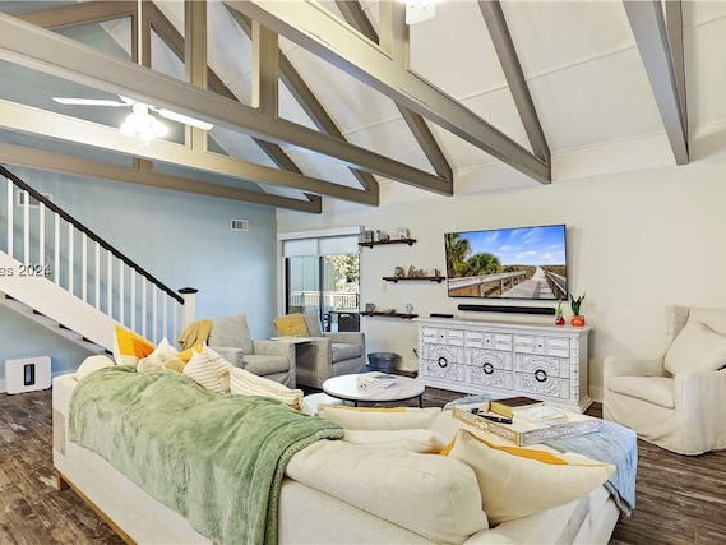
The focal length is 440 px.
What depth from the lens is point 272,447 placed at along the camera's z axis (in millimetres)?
1423

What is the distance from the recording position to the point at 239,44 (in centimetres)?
535

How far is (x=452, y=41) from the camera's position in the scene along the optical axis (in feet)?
13.8

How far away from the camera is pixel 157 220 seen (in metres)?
6.57

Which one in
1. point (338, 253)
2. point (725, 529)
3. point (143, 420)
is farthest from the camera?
point (338, 253)

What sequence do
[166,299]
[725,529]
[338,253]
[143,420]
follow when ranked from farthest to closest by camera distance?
[338,253] → [166,299] → [725,529] → [143,420]

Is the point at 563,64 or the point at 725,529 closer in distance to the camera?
the point at 725,529

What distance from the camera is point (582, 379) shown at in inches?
179

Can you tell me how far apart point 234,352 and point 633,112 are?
4.48 metres

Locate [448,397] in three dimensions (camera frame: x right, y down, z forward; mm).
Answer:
(955, 1400, 4925)

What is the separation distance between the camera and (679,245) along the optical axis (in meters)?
4.29

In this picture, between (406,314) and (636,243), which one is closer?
(636,243)

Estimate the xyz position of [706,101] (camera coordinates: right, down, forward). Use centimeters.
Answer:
(304, -151, 392)

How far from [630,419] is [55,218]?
6214mm

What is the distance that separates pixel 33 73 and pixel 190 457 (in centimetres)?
595

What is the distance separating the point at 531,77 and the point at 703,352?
9.36ft

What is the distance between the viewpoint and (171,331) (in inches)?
246

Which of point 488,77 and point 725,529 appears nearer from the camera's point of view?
point 725,529

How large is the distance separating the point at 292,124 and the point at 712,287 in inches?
163

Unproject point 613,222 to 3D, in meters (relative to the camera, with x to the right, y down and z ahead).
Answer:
(2.65, -0.53, 4.67)

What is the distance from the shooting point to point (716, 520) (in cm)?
246

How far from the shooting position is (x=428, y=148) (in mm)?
5346

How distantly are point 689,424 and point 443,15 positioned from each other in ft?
12.9
